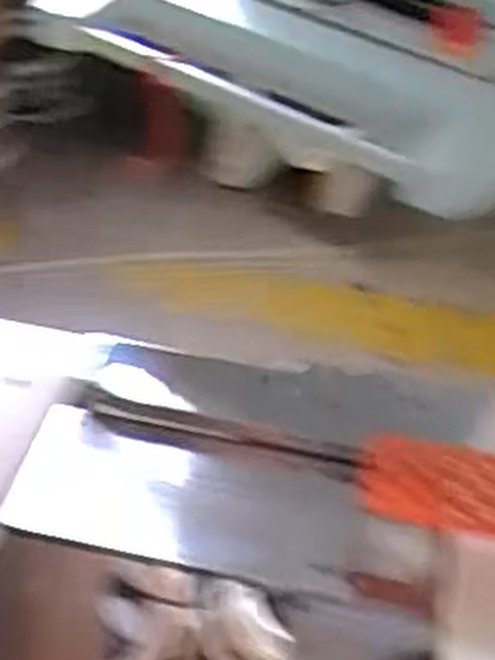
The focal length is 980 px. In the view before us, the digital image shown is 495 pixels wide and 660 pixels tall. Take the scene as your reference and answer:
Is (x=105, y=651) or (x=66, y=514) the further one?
(x=105, y=651)

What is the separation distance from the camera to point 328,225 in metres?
2.653

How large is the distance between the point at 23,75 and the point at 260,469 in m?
2.022

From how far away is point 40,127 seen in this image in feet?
9.124

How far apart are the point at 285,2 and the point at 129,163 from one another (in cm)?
194.0

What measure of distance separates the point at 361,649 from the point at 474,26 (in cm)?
54.1

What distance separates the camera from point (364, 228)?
2.642 metres

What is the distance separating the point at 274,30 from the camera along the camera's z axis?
0.892 metres

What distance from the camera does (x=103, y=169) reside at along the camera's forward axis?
2778mm

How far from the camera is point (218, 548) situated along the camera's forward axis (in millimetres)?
795

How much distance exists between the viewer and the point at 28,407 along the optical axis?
35.56 inches

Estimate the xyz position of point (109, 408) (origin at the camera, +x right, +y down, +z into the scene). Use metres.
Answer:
(-0.123, 0.069, 0.906)

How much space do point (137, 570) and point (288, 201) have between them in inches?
52.89

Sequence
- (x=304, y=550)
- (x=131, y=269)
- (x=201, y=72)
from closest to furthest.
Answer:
(x=304, y=550) → (x=201, y=72) → (x=131, y=269)

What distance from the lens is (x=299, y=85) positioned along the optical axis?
93.2 centimetres

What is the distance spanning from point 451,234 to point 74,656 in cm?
156.4

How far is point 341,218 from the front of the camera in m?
2.652

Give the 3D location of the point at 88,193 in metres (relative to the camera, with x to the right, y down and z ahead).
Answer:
(-0.440, -0.380, 2.726)

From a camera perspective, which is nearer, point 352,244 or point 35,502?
point 35,502

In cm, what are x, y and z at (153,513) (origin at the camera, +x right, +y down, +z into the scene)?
(-7.4, 14.3, 81.3)

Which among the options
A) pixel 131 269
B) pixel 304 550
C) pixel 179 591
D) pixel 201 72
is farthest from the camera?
pixel 131 269

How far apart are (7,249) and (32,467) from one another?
1.799m

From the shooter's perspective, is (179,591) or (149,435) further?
(179,591)
